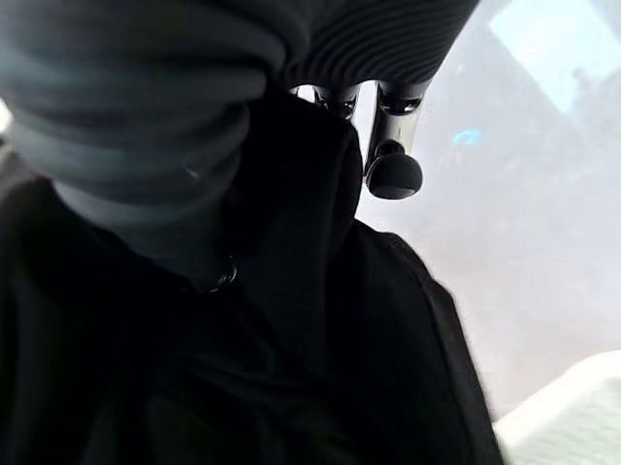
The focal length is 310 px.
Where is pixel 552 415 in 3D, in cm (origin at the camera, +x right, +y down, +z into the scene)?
(19.4, 12.8, 22.9)

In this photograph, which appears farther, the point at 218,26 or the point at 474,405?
the point at 474,405

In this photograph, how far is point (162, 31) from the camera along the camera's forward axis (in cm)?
4.2

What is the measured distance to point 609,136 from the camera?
0.30 meters

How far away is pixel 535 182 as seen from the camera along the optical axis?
1.099 feet

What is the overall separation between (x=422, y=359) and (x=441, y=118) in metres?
0.38

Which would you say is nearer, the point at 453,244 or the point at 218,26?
the point at 218,26

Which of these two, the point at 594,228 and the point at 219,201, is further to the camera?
the point at 594,228

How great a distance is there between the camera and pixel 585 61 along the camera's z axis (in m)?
0.30

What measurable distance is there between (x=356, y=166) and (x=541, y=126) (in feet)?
1.19

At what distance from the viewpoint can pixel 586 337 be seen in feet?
1.07

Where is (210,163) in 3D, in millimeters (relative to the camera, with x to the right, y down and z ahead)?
(-18, -17, 63)

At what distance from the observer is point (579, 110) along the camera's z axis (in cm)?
30.7

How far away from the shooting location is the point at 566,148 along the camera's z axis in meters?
0.32

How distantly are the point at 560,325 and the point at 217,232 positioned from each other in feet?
1.37

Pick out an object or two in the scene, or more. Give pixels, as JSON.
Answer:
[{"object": "cloth", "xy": [290, 319]}]

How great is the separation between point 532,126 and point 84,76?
0.42 metres

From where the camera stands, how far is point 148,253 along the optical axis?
73 mm
